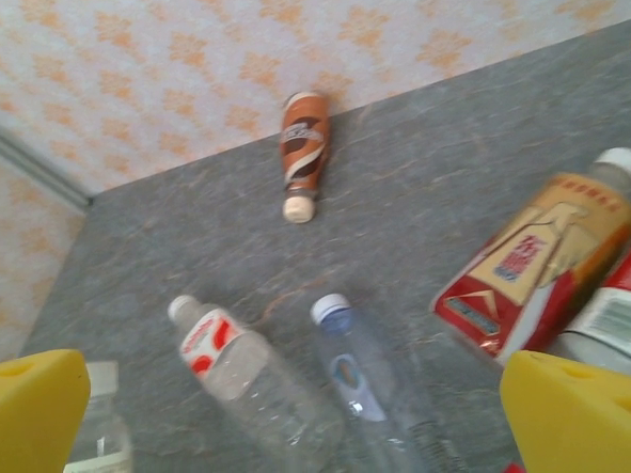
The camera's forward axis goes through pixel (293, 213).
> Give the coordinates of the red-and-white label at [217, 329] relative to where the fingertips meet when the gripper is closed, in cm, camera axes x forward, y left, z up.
28.4, 6.9, -7.0
